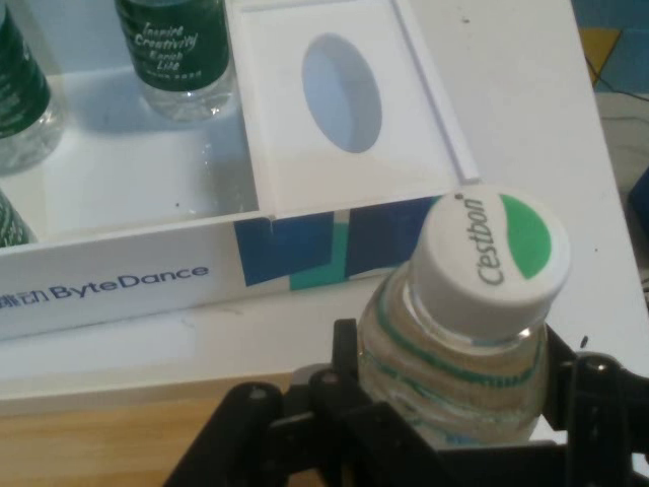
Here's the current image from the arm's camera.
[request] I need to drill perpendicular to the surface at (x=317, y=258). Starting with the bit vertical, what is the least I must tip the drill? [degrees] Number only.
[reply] 90
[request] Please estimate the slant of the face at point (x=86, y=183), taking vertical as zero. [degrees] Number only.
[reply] 89
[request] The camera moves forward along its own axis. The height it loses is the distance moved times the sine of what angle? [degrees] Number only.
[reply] 58
